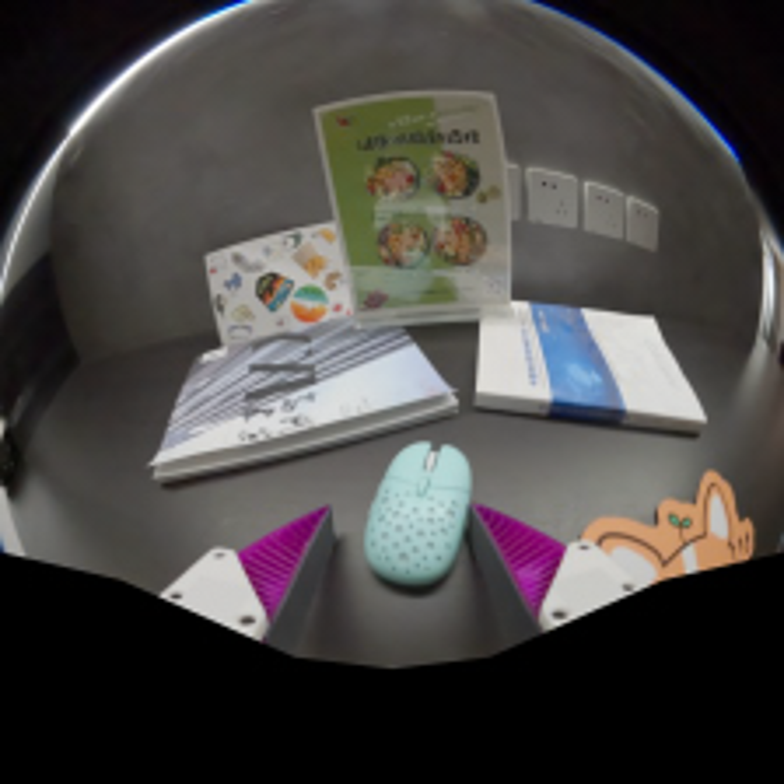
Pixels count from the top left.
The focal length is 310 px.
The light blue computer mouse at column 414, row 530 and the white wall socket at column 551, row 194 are eighteen inches apart.
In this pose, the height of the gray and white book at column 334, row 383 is one inch.
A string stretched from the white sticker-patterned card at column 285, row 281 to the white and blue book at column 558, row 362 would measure fifteen inches.
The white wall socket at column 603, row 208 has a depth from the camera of thirteen inches.
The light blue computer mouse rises two inches from the table.
